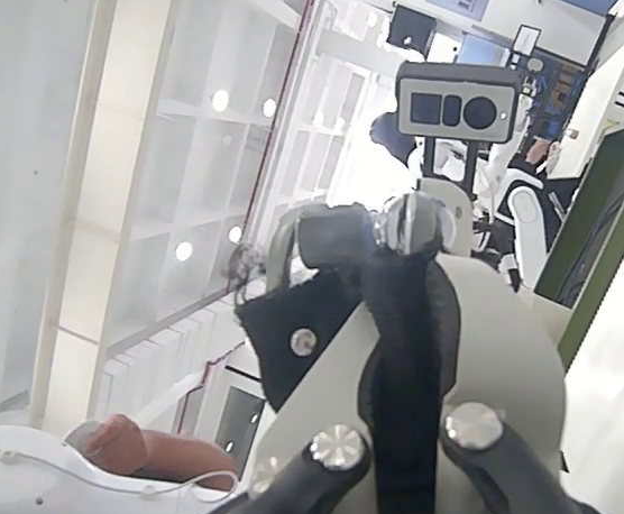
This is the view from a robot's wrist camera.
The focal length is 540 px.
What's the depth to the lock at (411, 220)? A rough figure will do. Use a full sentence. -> From where the picture was taken, the lock at (411, 220) is about 12 centimeters away.
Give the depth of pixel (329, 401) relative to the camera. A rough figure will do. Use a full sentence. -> The z-distance from the camera to pixel (329, 401) is 10 centimeters.
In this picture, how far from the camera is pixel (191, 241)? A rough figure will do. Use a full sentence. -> The picture puts pixel (191, 241) at a depth of 627 centimeters.
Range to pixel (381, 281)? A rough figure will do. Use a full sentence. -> The depth at pixel (381, 281) is 12 centimeters.
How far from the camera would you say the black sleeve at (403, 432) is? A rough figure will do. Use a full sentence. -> The distance between the camera and the black sleeve at (403, 432) comes out to 12 centimeters.
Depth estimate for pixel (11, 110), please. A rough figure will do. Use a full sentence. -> In camera coordinates, pixel (11, 110) has a depth of 432 centimeters.
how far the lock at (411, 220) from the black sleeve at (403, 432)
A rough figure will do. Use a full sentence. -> The real-world distance between the lock at (411, 220) and the black sleeve at (403, 432) is approximately 5 centimeters.
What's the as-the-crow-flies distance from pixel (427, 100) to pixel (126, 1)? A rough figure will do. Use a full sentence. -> The actual distance between pixel (427, 100) and pixel (126, 1) is close to 477 centimeters.
